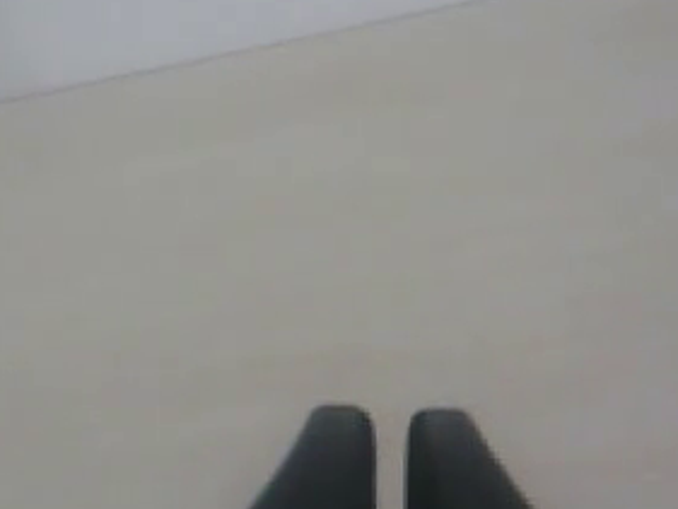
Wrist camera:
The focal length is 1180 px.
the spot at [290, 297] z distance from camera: 0.468 m
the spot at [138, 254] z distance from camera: 0.527 m
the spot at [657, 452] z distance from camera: 0.352 m
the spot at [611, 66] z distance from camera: 0.552 m
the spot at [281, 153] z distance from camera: 0.570 m
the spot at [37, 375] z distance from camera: 0.471 m
